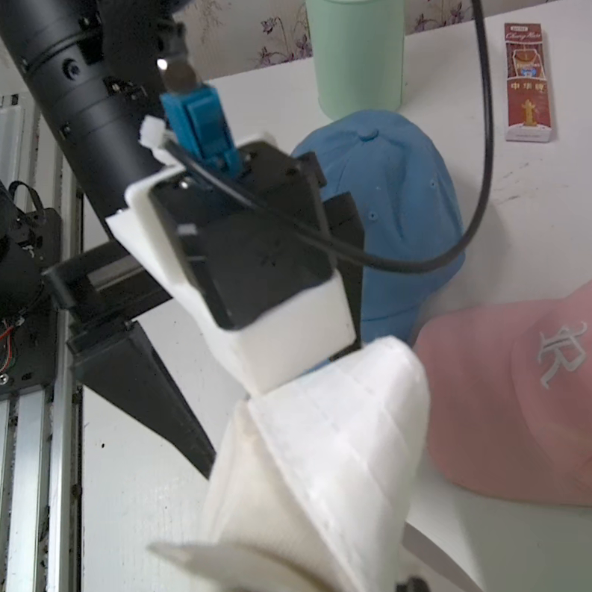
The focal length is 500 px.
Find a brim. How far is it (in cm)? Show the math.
Location: (484, 453)
Opposite edges: (476, 308), (519, 500)
Size in pixels = sqrt((519 - 476)**2 + (500 - 308)**2) = 197 px
Real size ~ 15.3 cm
Distance = focal length * real size / size in pixels = 500 * 15.3 / 197 = 38.8 cm
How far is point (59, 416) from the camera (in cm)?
43.2
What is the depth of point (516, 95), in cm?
59.3
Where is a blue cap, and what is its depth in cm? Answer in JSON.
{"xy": [380, 160], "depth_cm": 40.1}
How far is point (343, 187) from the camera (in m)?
0.389
